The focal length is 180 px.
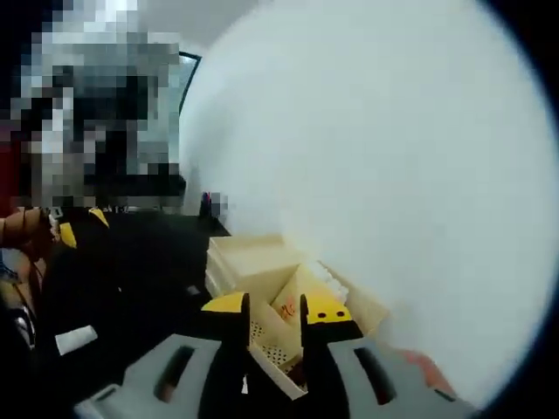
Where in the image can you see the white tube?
(76,339)

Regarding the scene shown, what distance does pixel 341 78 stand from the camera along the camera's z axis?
39.1 cm

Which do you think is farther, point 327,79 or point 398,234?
point 327,79

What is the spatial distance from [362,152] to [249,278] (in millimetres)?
345

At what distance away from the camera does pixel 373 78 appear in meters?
0.323

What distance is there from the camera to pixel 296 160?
0.502 metres

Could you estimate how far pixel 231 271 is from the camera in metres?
0.312

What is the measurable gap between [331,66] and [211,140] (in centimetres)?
79.2

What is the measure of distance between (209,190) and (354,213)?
0.792 m

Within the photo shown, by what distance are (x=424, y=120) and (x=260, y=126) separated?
54.3cm

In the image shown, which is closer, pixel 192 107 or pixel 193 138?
pixel 193 138

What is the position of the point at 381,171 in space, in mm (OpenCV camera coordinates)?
(211, -76, 331)

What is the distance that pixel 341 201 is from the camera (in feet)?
1.306

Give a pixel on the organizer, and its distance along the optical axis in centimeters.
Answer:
(253, 257), 36.0 centimeters

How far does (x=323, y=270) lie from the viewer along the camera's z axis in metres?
0.364

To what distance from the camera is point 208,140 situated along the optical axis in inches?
40.66

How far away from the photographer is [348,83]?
0.375 meters

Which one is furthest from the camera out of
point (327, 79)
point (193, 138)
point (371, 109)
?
point (193, 138)

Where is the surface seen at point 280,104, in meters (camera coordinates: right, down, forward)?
(0.010, -0.358, 0.561)
